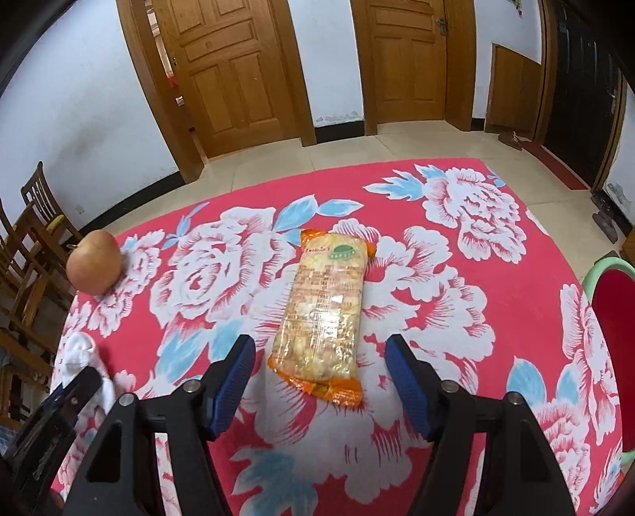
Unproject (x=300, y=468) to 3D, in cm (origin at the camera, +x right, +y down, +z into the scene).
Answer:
(-0.9, 9.5, 9.3)

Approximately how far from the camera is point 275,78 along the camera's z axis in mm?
1221

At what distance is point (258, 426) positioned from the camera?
108mm

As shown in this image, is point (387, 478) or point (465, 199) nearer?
point (387, 478)

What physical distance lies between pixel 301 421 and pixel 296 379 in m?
0.023

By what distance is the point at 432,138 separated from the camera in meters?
1.419

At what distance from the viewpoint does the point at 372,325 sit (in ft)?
0.441

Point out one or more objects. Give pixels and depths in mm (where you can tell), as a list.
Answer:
- red basin (612,341)
- snack packet (325,309): 122 mm

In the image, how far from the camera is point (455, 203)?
0.187m

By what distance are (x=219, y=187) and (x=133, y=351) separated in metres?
1.458

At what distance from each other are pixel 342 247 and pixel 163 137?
5.688 ft

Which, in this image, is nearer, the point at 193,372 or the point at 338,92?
the point at 193,372

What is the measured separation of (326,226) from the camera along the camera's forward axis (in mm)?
189

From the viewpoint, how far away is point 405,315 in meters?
0.135

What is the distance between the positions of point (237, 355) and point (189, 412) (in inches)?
1.57

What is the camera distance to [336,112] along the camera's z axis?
1.354 meters

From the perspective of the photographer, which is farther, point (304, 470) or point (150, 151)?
point (150, 151)

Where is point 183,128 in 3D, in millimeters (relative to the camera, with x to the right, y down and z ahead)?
(-958, -1053, 1309)
